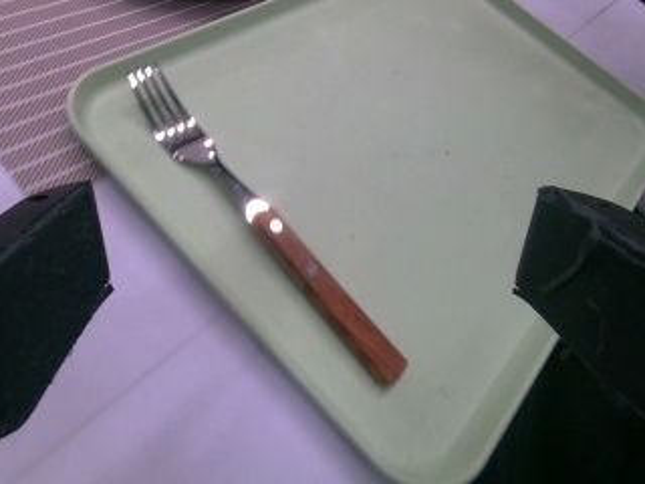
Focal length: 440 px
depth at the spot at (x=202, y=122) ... 23.9 centimeters
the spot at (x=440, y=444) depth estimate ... 19.4 centimeters
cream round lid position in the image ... Not in this picture
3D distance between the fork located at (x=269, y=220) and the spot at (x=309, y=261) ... 2.9 centimeters
